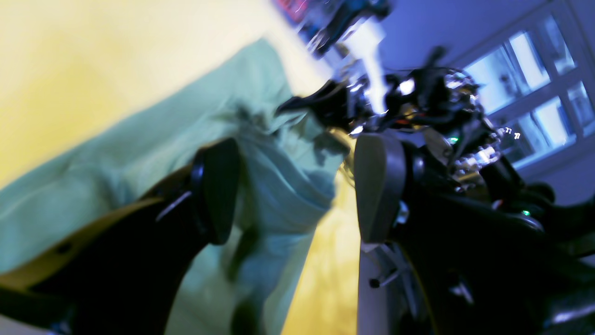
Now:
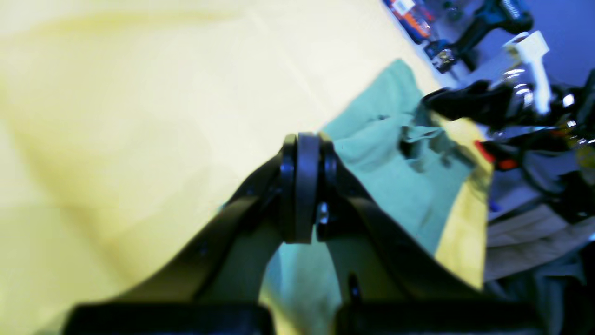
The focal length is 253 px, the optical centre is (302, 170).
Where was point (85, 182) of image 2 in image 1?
out of view
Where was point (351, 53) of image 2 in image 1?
[204, 23]
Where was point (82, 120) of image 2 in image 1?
out of view
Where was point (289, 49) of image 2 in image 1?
[80, 0]
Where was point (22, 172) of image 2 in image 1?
out of view
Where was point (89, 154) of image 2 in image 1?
out of view
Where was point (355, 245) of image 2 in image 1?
on the gripper
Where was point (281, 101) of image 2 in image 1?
[45, 75]
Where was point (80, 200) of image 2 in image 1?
out of view
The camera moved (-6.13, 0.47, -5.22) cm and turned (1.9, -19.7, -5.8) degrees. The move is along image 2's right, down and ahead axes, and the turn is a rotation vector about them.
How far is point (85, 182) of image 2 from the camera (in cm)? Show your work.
Match in image 1: out of view, so can't triangulate
Depth ≈ 11.9 cm
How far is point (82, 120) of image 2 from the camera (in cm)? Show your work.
Match in image 1: out of view, so can't triangulate
Depth ≈ 12.8 cm
